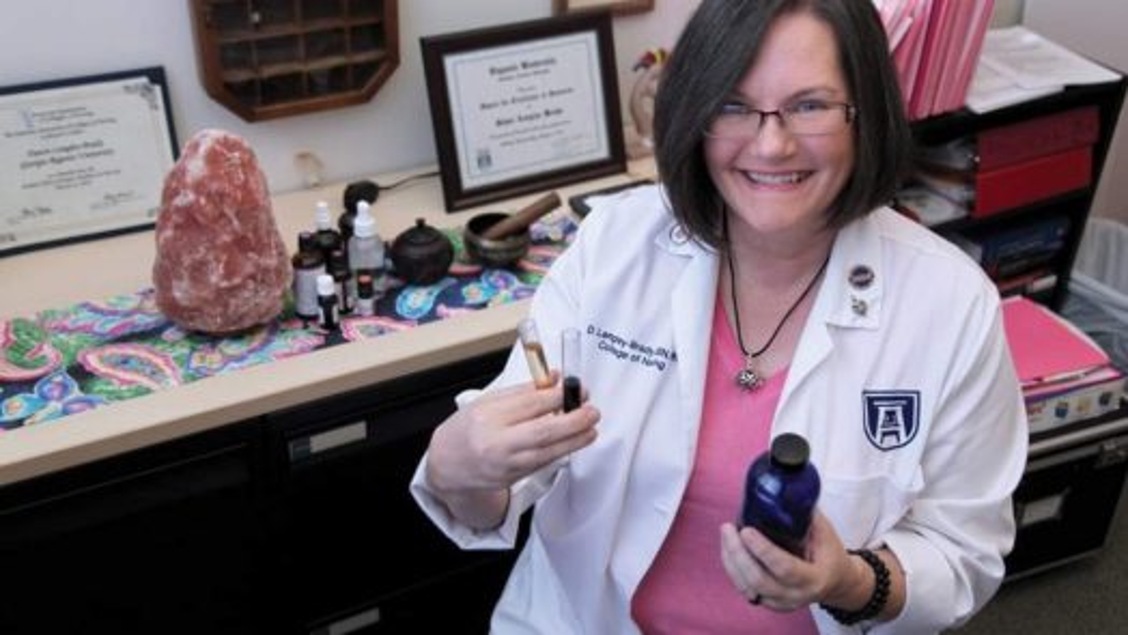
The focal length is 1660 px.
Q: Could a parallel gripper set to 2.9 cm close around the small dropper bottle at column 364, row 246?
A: no
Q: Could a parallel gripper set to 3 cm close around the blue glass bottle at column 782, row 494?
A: no
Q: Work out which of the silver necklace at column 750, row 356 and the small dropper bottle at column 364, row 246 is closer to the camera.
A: the silver necklace
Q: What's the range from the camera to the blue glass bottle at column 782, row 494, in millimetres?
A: ~1473 mm
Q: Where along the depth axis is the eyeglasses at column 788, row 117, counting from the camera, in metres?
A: ~1.601 m
